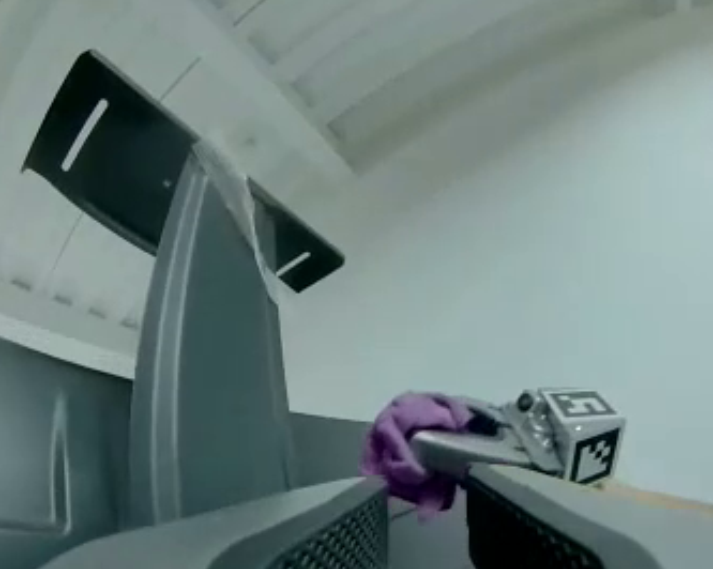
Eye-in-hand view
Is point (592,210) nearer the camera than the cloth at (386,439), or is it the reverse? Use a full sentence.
Of the two, point (592,210) and the cloth at (386,439), the one nearest the camera is the cloth at (386,439).
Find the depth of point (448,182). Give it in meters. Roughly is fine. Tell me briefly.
Looking through the camera, point (448,182) is about 1.19 m away.
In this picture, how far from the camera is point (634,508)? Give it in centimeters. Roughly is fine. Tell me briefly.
From the lens, point (634,508) is about 5 cm away.
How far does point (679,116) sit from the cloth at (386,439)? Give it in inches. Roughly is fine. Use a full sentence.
The direct distance between the cloth at (386,439) and point (679,116) works out to 59 in.
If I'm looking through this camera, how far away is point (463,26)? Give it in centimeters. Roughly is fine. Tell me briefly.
Point (463,26) lies at roughly 114 cm from the camera.
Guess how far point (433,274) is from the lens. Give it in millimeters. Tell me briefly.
Point (433,274) has a depth from the camera of 1072 mm.
